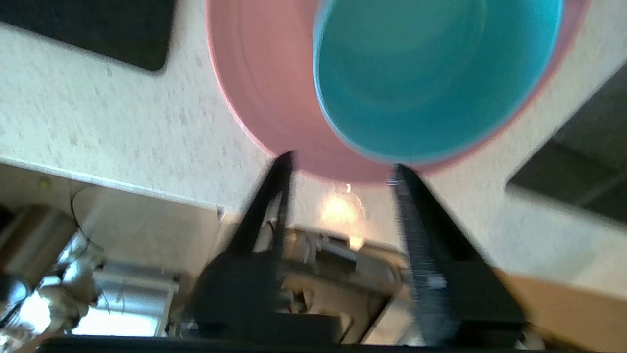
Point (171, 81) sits 206 millimetres from the camera.
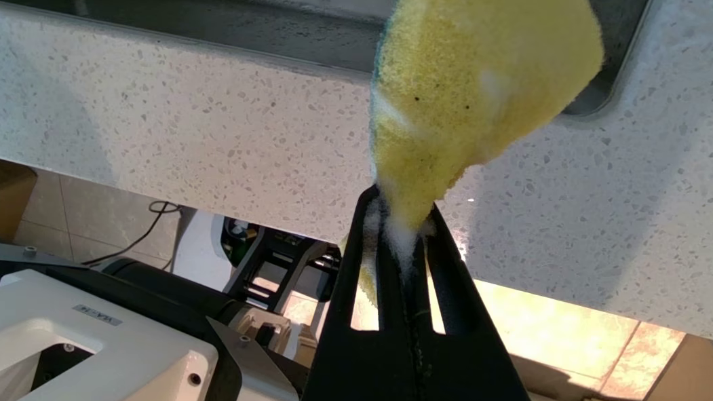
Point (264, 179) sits 266 millimetres from the camera.
